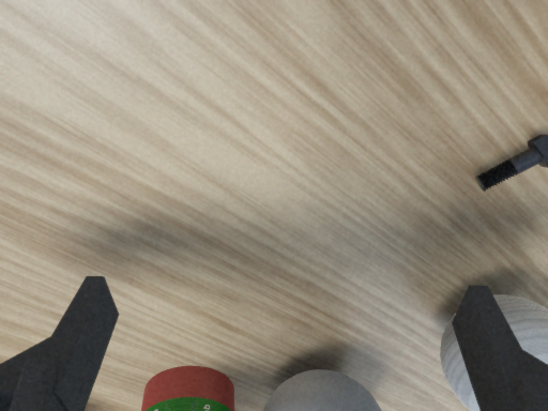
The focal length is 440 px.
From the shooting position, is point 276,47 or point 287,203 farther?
point 287,203

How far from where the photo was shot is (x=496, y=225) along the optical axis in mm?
164

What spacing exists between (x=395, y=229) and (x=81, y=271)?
0.12m

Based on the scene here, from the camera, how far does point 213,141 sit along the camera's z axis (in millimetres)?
133

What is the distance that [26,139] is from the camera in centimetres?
12.7

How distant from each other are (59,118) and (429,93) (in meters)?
0.11

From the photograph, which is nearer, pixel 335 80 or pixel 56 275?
pixel 335 80

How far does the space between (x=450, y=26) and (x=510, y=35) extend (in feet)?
0.06

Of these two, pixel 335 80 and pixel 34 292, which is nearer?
pixel 335 80

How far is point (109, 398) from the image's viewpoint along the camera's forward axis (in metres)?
0.21

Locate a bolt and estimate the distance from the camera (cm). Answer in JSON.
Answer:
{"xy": [517, 163], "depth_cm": 14.0}

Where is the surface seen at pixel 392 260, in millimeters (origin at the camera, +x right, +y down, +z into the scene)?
(46, 21, 170)

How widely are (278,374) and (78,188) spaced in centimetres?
12.6

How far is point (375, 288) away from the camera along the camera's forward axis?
0.18 m

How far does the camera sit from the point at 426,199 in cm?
15.4

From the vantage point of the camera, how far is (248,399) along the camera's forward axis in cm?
21.7

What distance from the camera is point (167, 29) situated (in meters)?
0.11

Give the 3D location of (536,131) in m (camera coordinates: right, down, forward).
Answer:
(0.085, -0.024, 0.142)
